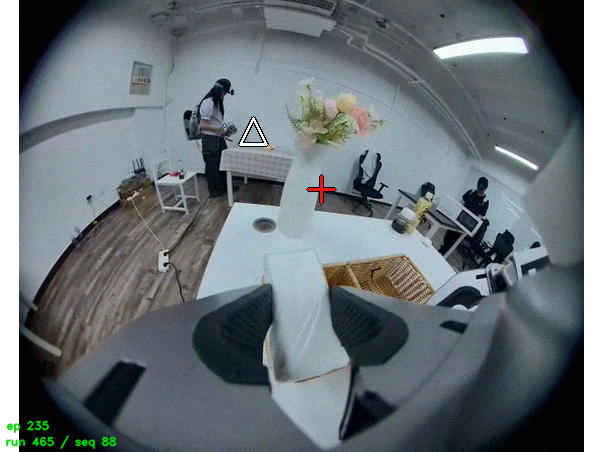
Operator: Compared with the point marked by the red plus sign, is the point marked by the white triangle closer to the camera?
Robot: Yes
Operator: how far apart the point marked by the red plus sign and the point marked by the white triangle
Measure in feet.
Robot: 5.8
